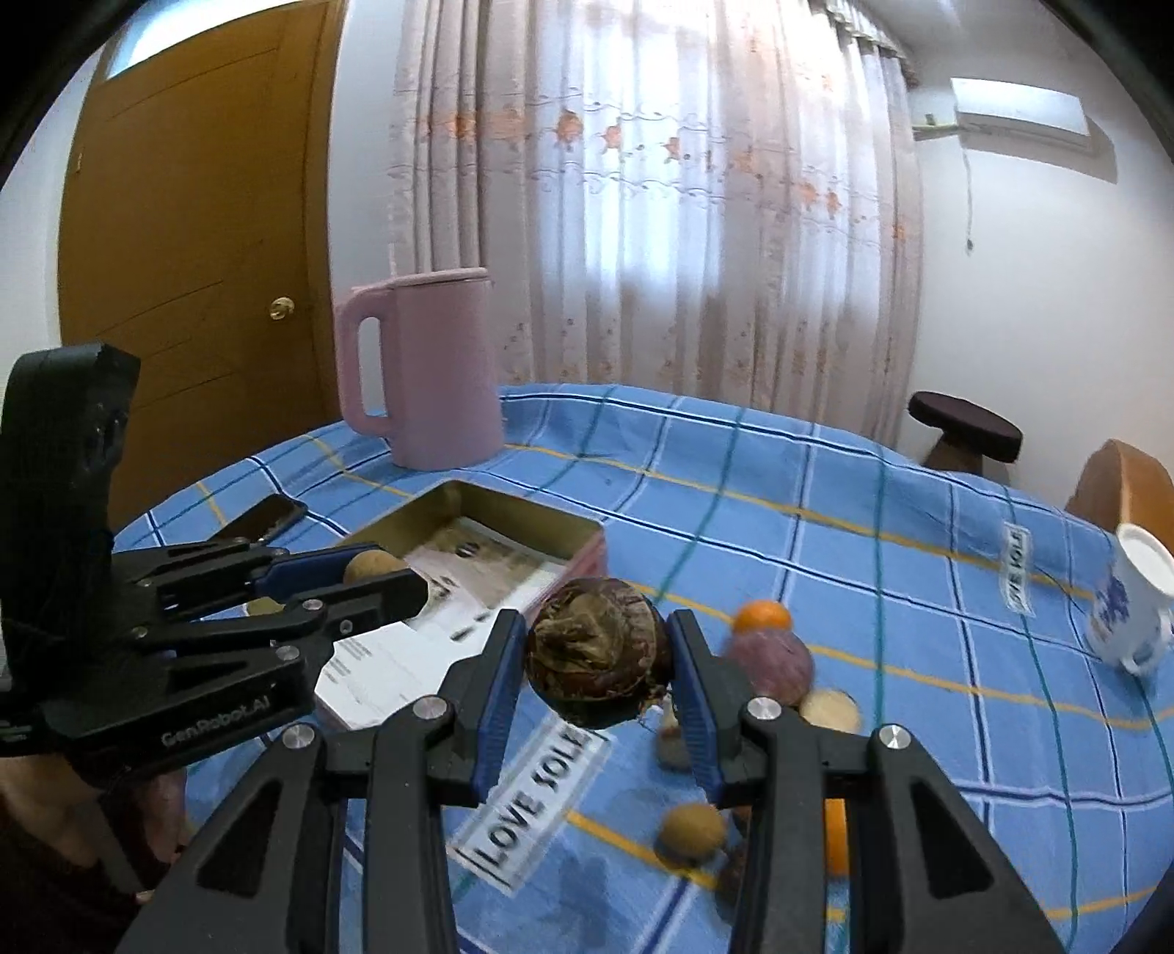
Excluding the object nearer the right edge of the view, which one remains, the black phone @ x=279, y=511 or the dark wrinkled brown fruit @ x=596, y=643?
the black phone
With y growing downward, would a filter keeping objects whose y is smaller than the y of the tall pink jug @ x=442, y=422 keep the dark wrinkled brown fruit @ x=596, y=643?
no
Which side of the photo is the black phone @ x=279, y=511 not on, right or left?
right
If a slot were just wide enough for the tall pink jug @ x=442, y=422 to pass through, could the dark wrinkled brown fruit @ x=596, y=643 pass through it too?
yes
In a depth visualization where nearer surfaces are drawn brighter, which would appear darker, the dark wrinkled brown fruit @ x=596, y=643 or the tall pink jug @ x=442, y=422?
the tall pink jug
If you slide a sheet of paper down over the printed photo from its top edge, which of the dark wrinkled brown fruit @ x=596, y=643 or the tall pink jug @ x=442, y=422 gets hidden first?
the tall pink jug
